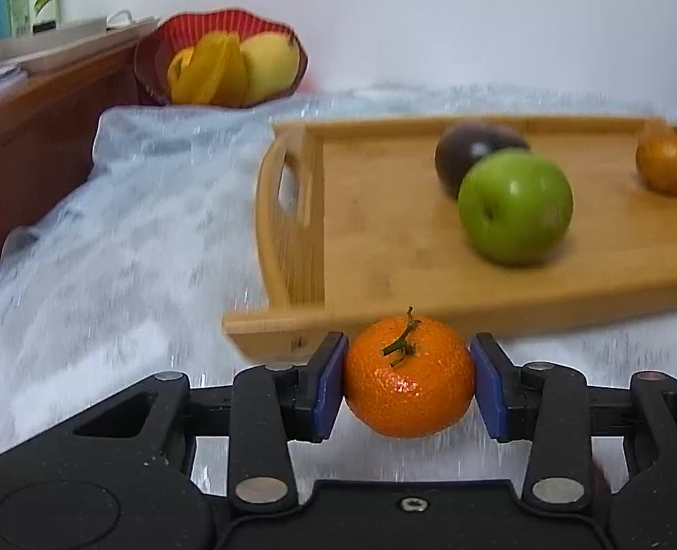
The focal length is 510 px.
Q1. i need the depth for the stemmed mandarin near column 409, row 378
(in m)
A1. 0.124 m

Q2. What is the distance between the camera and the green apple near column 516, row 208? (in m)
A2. 0.230 m

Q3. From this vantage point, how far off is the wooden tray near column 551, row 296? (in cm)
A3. 21.0 cm

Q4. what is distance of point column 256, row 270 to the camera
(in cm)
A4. 28.5 cm

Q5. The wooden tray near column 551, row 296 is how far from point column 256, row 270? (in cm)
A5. 15.9 cm

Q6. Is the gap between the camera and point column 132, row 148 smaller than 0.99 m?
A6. yes

